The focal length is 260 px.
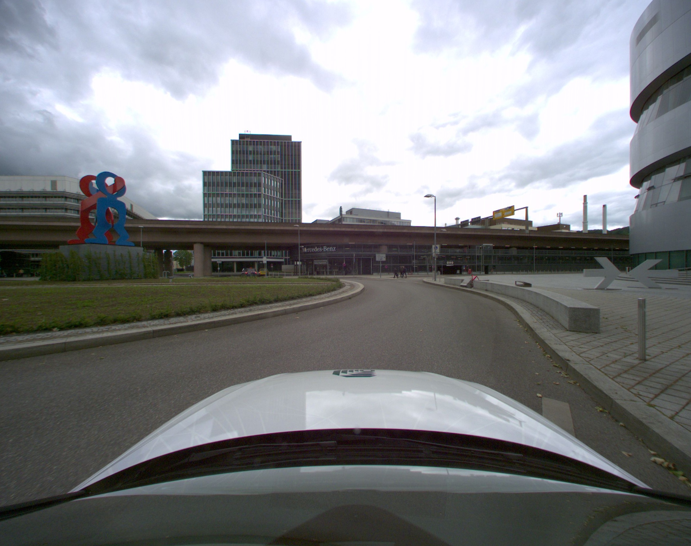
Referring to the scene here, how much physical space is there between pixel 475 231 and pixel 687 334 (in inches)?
2675

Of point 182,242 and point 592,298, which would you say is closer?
point 592,298

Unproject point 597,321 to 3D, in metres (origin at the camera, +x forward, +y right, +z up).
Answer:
(6.47, 6.19, -1.23)

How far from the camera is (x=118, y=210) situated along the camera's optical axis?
18.4m

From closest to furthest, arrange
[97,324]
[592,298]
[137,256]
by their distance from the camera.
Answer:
1. [97,324]
2. [592,298]
3. [137,256]

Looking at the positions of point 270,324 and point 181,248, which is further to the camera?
point 181,248

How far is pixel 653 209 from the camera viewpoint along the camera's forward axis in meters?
45.2

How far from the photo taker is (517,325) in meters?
6.86

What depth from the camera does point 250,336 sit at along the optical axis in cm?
583

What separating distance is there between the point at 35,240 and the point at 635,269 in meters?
91.4

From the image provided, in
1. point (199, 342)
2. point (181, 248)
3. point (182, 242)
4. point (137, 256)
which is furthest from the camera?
point (181, 248)

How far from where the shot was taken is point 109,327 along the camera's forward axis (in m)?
6.02

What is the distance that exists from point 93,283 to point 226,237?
153 ft

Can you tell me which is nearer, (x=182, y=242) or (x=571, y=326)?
(x=571, y=326)

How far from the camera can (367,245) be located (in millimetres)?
67995

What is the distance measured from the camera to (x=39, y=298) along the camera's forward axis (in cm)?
830

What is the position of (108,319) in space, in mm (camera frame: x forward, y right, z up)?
(6177, -5781, -1124)

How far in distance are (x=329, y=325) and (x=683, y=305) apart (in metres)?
11.4

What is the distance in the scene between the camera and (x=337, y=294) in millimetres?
13206

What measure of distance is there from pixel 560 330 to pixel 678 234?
59.8 m

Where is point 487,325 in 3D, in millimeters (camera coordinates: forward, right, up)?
(6904, 3663, -1415)

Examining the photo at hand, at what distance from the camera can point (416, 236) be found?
67882 millimetres

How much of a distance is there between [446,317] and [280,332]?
16.2 feet
